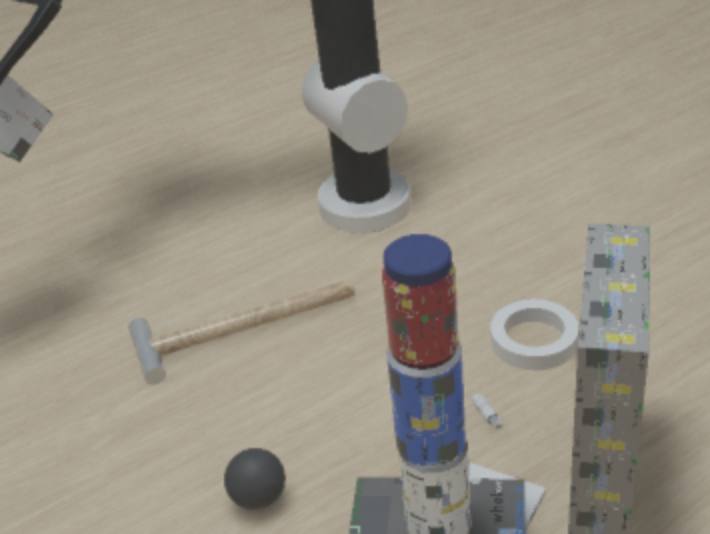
Need depth of the ball at pixel (x=255, y=479) from the camera.
Answer: ~107.4cm.
So how far is the ball at pixel (x=255, y=479) from the box at pixel (x=611, y=385)?
Answer: ~39.7cm.
How far is the box at pixel (x=611, y=385) from where the picture was taken?
Answer: ~89.2cm.
